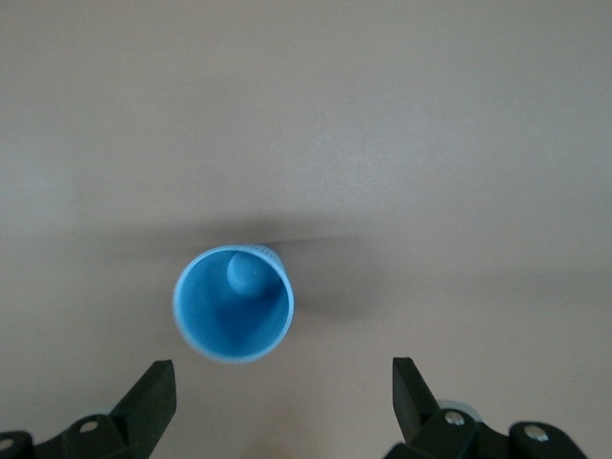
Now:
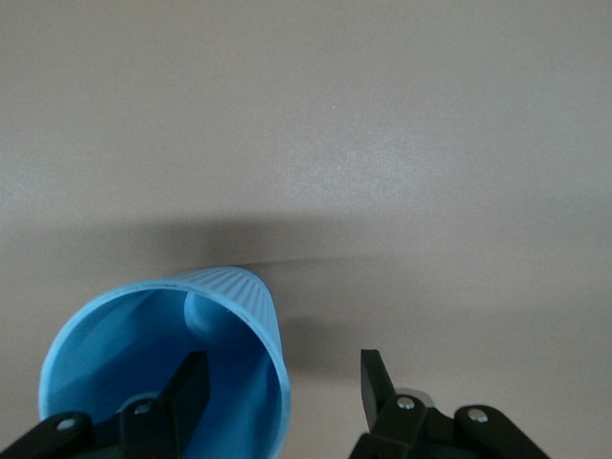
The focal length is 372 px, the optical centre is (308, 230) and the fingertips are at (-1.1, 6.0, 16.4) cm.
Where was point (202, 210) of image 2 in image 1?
[237, 210]
